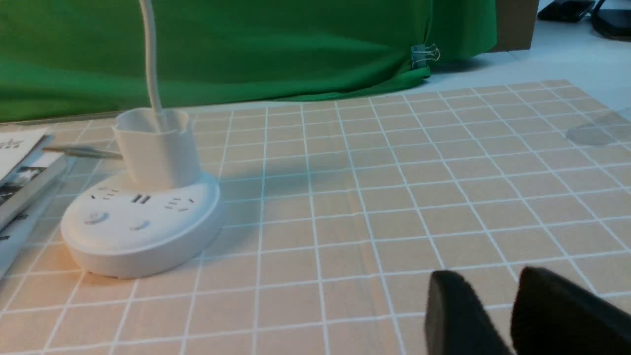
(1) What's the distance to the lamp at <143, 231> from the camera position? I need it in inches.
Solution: roughly 13.7 inches
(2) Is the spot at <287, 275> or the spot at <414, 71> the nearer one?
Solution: the spot at <287, 275>
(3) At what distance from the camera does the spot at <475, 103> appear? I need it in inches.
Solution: roughly 22.0 inches
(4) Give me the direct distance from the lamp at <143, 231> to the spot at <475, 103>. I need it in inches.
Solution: roughly 16.3 inches
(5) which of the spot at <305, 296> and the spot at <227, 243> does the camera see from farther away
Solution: the spot at <227, 243>
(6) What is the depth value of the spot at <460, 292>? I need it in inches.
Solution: roughly 3.8 inches
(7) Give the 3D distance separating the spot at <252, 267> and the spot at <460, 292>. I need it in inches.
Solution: roughly 10.7 inches
